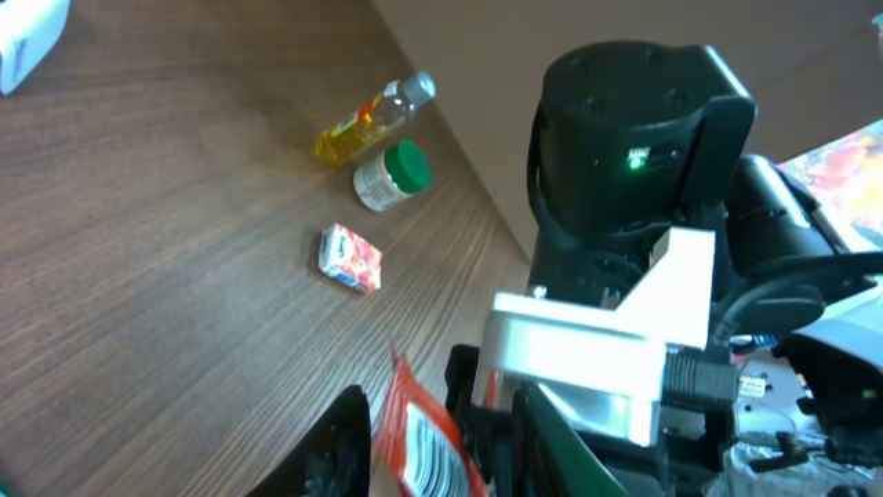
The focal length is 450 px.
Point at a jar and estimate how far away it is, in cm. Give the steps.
Position in the image: (393, 174)
Edge pixels: (358, 196), (425, 157)
Size in pixels = sqrt((425 - 358)**2 + (196 - 157)**2) = 78 px
Actual size ~ 9.9 cm
Depth = focal length * actual size / size in pixels = 450 * 9.9 / 78 = 57.1 cm
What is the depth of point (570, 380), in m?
0.099
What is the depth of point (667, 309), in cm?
10.1
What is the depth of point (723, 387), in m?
0.097
